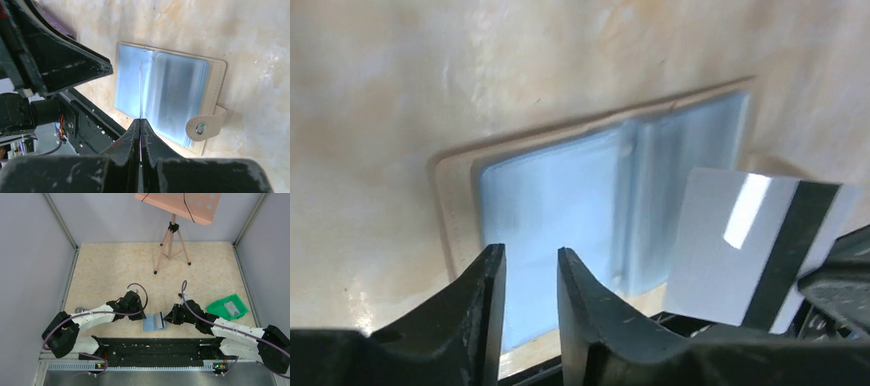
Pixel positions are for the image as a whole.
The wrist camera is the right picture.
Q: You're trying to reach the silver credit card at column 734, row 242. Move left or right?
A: Right, no doubt.
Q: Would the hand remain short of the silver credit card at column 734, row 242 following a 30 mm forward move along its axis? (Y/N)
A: N
